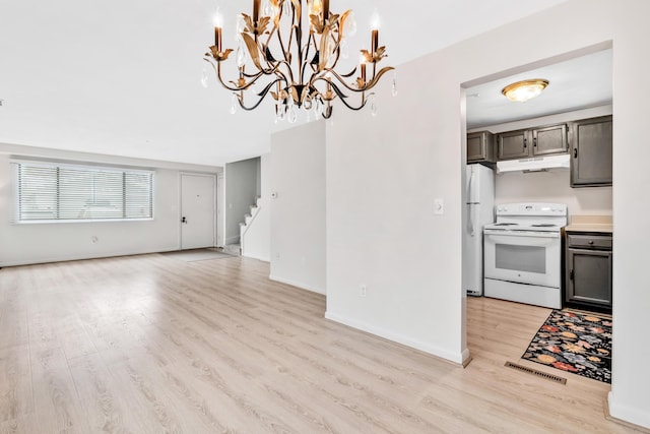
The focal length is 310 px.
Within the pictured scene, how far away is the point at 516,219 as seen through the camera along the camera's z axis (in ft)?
14.2

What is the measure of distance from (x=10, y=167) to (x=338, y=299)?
7068mm

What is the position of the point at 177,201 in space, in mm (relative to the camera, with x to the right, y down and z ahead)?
(-3895, -402, 8242)

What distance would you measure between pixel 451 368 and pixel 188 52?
311 centimetres

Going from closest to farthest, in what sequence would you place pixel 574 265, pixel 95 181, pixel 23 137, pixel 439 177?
pixel 439 177, pixel 574 265, pixel 23 137, pixel 95 181

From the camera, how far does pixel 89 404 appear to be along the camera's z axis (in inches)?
73.9

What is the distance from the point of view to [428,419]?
174cm

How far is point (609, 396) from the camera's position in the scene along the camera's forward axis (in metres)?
1.79

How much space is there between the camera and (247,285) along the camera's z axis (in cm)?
475

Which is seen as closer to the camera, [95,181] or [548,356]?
[548,356]

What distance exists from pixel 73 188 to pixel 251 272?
15.0 feet

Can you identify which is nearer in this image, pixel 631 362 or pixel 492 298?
pixel 631 362

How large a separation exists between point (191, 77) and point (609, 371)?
4099 millimetres

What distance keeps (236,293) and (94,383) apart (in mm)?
2233

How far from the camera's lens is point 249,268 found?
601 cm

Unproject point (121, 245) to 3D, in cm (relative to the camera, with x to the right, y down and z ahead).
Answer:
(-482, 67, 740)

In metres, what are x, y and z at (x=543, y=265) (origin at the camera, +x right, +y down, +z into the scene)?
(2.57, 0.57, 3.68)

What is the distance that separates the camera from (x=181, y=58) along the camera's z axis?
2.54 m

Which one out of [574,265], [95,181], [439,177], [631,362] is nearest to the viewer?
[631,362]

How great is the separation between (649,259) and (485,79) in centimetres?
145

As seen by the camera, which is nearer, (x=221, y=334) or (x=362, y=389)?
(x=362, y=389)

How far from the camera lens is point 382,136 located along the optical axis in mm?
2785

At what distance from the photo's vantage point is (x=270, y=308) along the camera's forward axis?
366 centimetres
